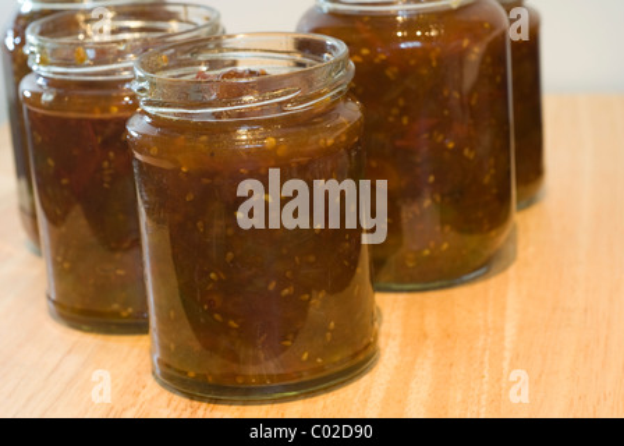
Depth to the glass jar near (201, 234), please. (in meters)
The camera sees the glass jar near (201, 234) at a depth of 0.535 meters.
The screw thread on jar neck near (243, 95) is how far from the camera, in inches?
The estimated depth of the screw thread on jar neck near (243, 95) from the camera is 20.9 inches.
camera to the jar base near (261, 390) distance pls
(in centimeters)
The z-distance from the camera to the jar base near (261, 390) is 55.0 centimeters.
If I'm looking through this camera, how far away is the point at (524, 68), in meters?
In camera coordinates, the point at (524, 68) has a depth of 0.684 meters.
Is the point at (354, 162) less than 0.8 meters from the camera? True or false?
true
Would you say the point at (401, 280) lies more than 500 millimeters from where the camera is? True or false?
true
